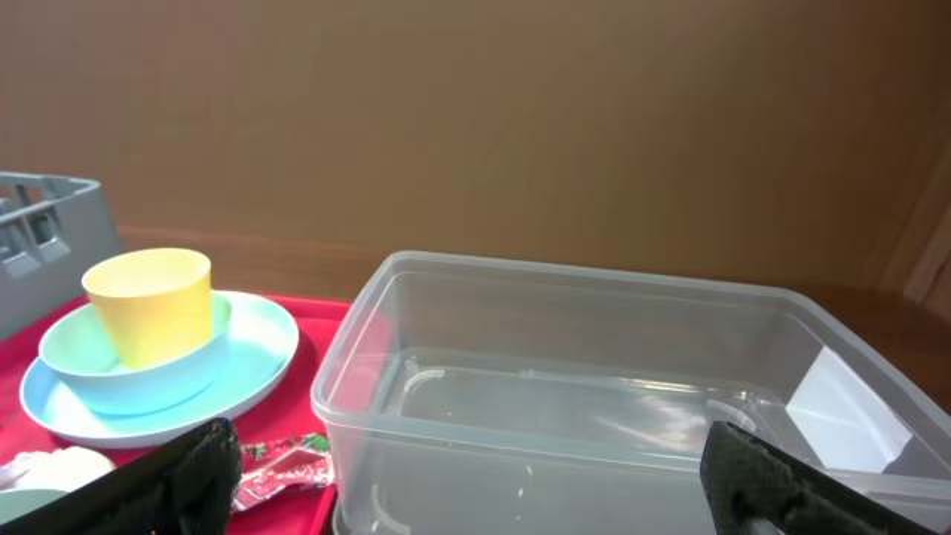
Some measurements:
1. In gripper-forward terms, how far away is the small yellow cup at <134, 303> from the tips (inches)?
7.8
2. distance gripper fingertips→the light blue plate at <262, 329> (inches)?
14.8
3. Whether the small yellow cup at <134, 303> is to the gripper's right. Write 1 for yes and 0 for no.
0
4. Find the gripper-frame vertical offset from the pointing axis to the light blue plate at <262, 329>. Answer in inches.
down 6.1
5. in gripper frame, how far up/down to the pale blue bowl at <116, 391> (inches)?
down 5.0
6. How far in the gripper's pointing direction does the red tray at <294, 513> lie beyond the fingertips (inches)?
4.5
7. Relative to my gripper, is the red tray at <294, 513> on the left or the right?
left
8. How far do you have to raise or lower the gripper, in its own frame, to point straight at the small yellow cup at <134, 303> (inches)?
down 3.2
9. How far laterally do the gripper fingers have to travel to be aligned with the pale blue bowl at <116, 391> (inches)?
left 8.8
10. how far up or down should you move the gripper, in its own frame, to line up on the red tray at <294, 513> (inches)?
down 6.6
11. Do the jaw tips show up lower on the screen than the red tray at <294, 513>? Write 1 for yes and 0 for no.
0
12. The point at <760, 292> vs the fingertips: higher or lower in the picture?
higher
